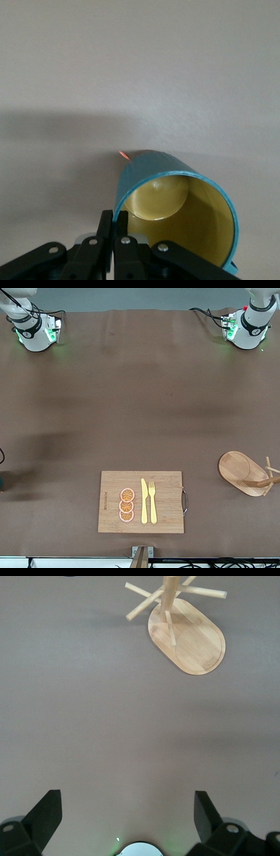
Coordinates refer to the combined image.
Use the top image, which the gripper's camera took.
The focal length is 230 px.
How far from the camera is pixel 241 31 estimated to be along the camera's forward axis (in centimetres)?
24.4

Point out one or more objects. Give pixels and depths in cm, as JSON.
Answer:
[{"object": "cup", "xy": [178, 204], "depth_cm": 23.9}]

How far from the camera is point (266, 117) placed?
25.5 centimetres

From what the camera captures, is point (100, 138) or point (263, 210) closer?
point (100, 138)

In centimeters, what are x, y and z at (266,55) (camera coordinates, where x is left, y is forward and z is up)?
(-13.6, 24.9, 9.1)

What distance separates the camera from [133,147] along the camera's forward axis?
0.790ft

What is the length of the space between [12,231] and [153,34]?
0.256 metres

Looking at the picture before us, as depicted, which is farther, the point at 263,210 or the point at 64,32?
the point at 263,210

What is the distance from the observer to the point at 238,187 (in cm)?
25.8

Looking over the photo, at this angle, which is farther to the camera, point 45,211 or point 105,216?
point 45,211

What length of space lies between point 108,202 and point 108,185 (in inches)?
0.72

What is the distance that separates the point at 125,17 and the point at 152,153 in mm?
142

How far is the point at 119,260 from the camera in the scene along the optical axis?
0.096 metres

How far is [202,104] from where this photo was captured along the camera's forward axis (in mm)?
245

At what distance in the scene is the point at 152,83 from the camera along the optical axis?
23.7 cm

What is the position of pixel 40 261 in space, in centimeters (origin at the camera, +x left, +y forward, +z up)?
(4.4, 9.8, -5.4)

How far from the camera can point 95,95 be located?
0.761 ft

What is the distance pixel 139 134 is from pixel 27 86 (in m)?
0.124
